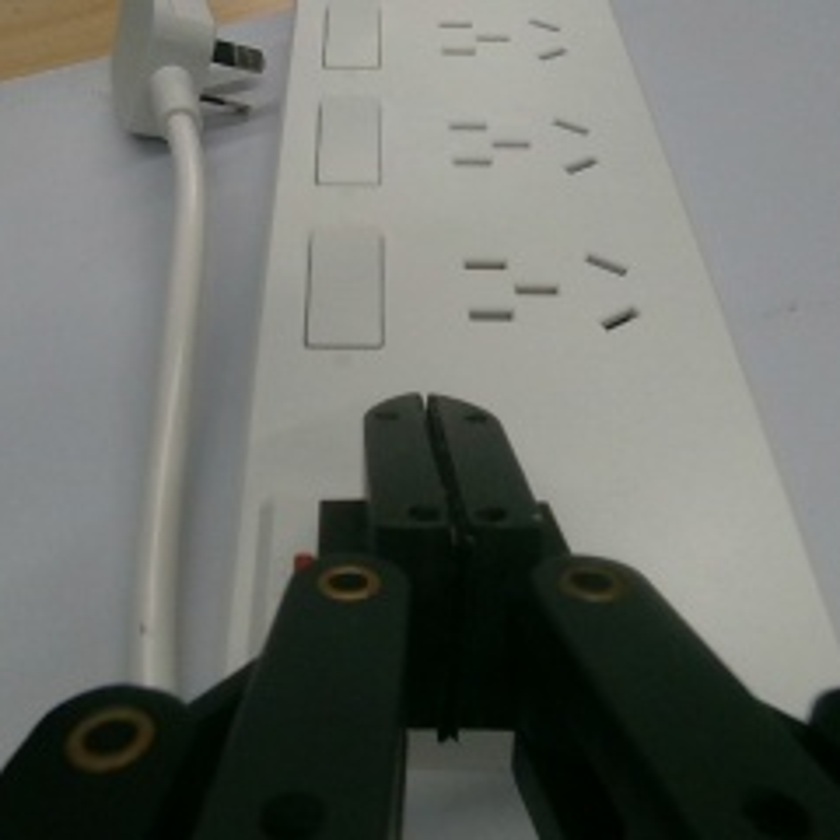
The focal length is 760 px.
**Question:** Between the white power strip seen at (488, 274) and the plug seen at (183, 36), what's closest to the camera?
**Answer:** white power strip

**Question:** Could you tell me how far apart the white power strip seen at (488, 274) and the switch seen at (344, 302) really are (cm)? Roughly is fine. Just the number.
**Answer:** 3

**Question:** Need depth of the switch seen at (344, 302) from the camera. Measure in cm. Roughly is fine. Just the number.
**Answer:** 14

